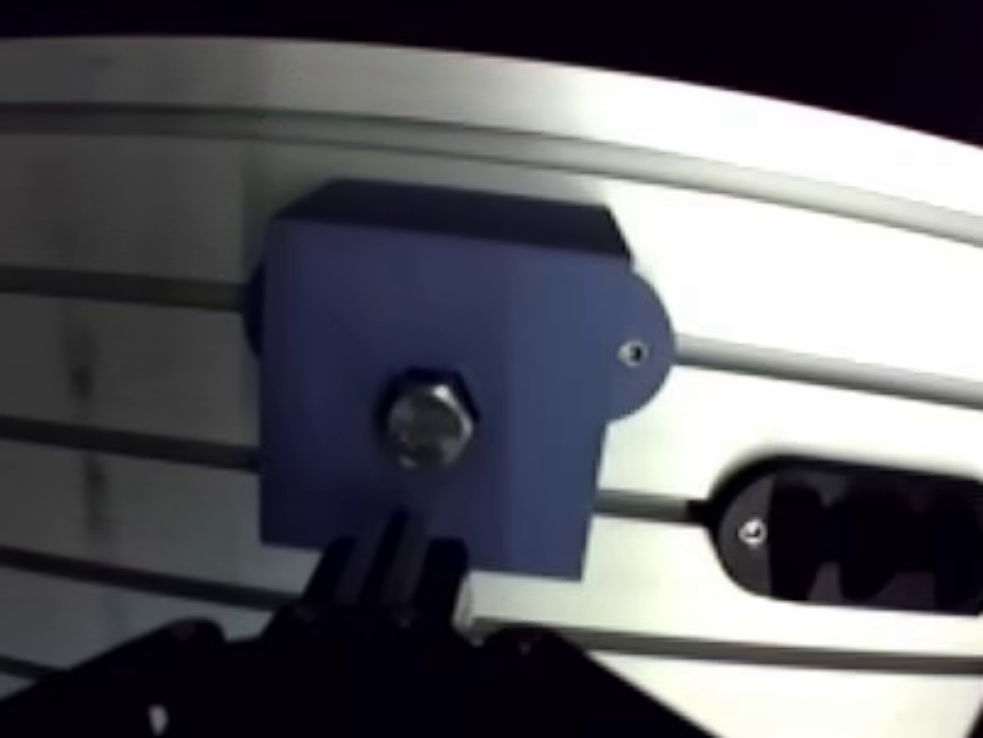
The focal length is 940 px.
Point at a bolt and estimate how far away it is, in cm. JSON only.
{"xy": [430, 420], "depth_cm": 18.8}
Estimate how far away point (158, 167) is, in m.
0.238
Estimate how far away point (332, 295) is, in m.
0.185
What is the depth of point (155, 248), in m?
0.248
